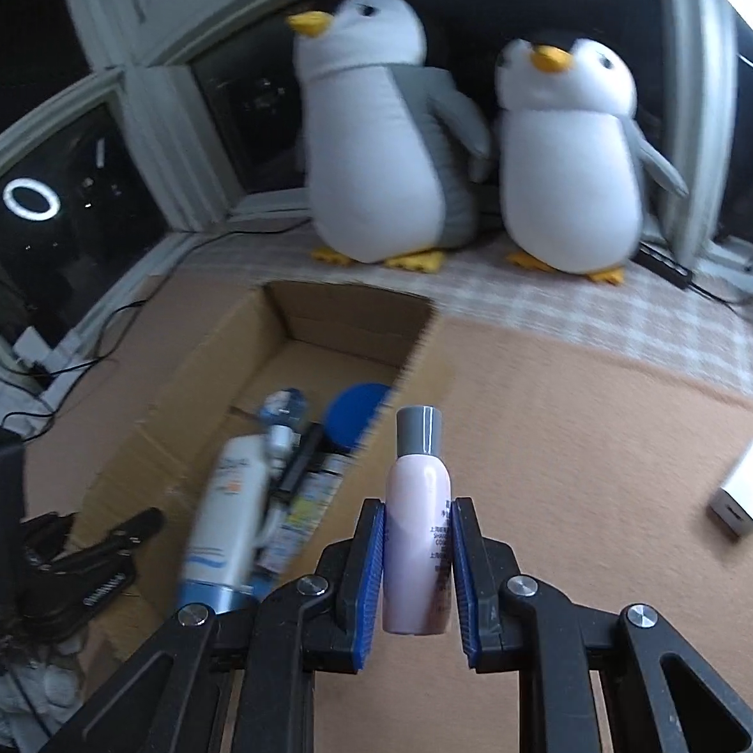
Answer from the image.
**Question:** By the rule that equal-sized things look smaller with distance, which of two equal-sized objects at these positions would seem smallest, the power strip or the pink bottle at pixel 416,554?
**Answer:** The power strip.

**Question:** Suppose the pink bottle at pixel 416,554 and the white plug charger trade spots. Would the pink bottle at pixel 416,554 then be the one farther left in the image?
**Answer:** No.

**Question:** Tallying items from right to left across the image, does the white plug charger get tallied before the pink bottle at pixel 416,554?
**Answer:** Yes.

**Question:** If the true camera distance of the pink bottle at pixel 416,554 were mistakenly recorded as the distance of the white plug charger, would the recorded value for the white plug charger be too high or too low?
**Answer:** Too low.

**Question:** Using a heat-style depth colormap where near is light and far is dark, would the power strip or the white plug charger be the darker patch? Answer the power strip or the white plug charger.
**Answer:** The power strip.

